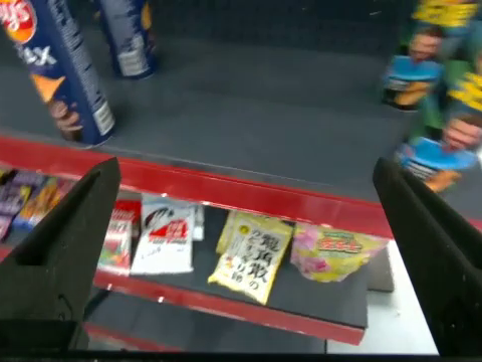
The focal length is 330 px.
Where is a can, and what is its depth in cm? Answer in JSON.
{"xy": [38, 21], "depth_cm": 26.9}
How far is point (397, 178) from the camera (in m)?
0.114
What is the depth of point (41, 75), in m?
0.306
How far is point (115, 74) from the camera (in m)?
0.502
